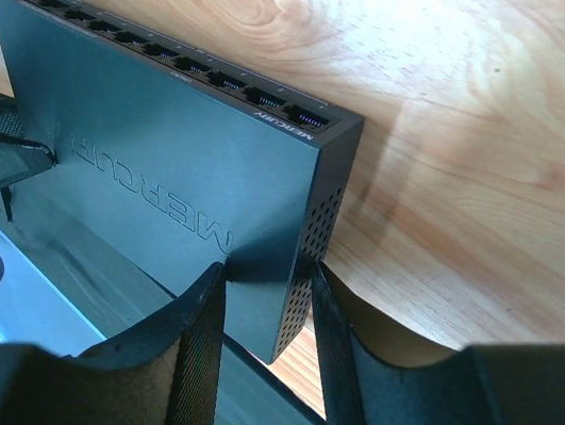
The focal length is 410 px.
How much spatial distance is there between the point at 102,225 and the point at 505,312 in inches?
6.59

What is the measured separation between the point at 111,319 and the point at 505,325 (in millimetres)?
269

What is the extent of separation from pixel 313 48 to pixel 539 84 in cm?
5.7

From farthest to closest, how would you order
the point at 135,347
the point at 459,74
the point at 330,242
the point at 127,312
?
the point at 127,312 → the point at 330,242 → the point at 459,74 → the point at 135,347

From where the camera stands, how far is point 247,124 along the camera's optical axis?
4.40 inches

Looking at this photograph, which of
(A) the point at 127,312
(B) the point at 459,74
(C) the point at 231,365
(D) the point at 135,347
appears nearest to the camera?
(D) the point at 135,347

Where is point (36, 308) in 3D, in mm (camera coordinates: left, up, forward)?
(260, -101, 424)

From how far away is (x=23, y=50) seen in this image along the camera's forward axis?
0.163m

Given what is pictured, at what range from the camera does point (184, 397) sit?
76 millimetres

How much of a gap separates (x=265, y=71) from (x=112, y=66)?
51 mm

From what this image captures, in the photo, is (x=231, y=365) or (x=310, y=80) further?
(x=231, y=365)

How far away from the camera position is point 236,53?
0.133 m

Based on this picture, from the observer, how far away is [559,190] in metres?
0.097

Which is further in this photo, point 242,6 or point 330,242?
point 330,242

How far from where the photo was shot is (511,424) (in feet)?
0.105

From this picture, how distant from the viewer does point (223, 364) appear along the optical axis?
0.234 metres

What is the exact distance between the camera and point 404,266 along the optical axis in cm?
13.3

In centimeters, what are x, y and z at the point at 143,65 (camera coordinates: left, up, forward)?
(4.3, 4.5, 12.6)

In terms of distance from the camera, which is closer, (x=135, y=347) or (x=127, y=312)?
(x=135, y=347)

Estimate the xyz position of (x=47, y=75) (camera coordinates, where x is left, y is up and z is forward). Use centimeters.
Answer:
(9.4, 5.5, 16.1)

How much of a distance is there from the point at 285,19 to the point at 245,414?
21.9 centimetres

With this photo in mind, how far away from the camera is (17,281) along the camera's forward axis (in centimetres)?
41.7

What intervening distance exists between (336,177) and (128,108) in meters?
0.076
